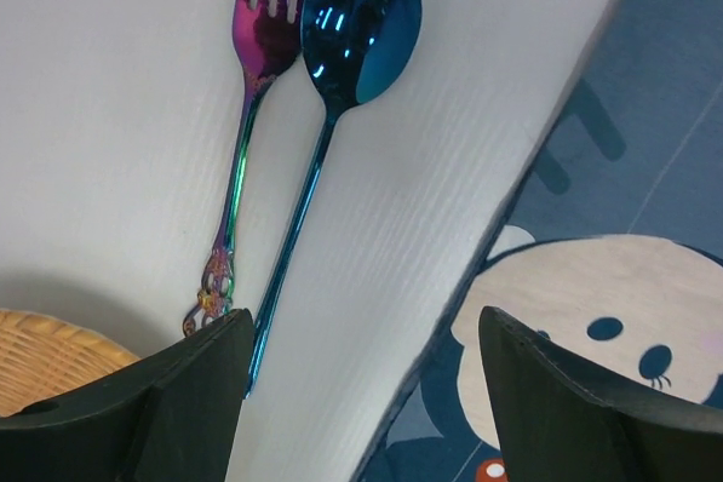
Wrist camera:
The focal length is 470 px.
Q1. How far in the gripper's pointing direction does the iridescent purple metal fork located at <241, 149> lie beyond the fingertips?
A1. approximately 0.072 m

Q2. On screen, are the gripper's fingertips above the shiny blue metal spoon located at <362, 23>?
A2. nope

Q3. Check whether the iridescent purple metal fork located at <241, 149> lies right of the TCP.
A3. nope

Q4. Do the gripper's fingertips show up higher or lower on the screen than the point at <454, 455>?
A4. higher

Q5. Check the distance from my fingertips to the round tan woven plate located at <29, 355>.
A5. approximately 0.178 m

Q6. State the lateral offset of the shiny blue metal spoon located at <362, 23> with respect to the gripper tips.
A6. left by 0.001 m

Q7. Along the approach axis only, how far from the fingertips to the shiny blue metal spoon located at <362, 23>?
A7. approximately 0.069 m

